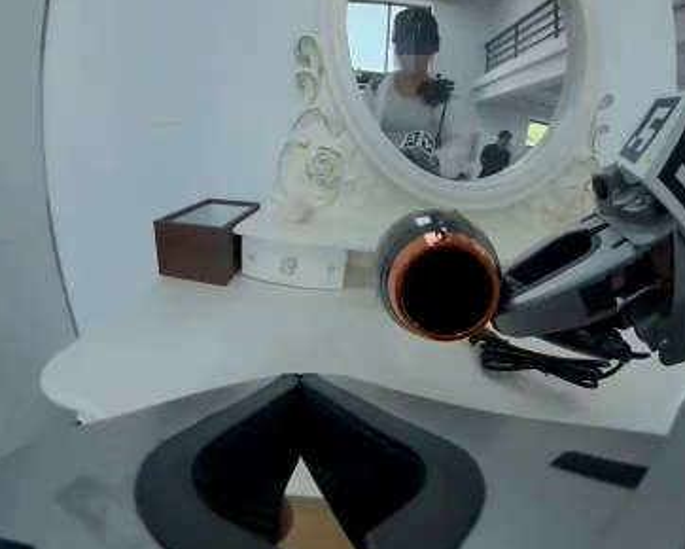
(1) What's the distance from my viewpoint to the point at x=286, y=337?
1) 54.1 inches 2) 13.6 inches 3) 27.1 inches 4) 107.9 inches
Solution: 2
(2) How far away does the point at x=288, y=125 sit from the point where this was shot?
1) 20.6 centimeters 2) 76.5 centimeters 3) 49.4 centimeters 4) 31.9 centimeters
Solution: 3
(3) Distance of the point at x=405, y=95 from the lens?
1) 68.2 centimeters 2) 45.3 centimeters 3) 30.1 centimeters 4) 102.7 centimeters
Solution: 2
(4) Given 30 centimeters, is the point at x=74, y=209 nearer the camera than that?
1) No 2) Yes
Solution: 1
